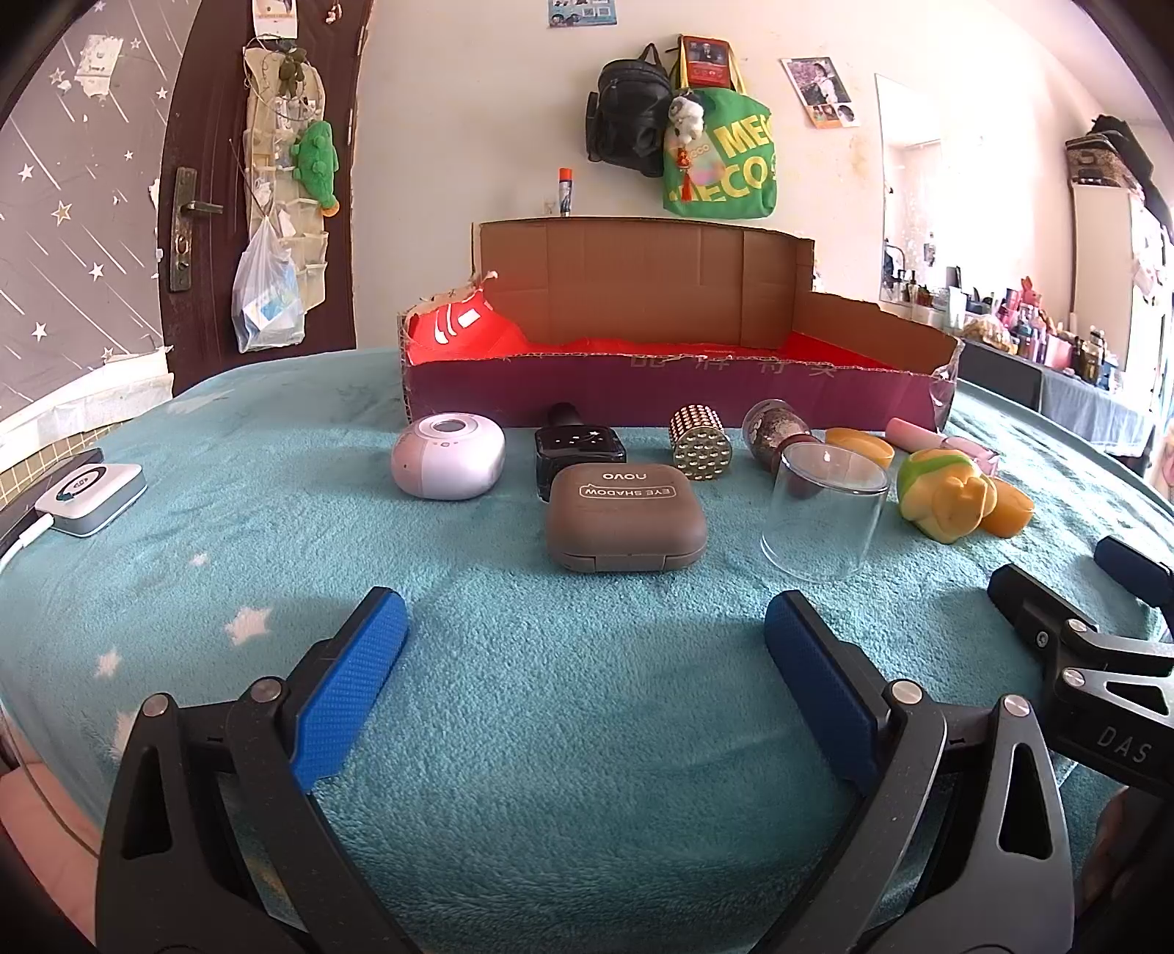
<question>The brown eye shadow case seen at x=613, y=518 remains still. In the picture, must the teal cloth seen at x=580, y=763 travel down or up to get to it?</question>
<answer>up</answer>
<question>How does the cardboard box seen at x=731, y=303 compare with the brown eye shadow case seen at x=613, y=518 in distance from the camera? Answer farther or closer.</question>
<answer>farther</answer>
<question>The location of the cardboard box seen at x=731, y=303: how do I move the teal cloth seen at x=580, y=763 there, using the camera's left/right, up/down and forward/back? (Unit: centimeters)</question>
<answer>right: 16.4, then up: 23.8, then forward: 38.3</answer>
